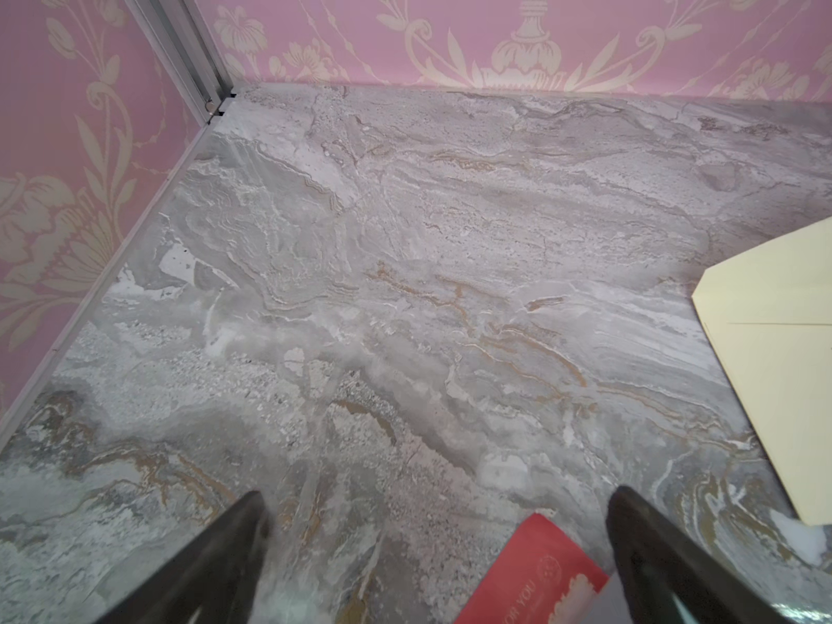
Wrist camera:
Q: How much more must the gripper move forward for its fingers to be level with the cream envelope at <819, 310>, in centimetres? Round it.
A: 12 centimetres
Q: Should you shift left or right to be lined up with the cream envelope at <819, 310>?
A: right
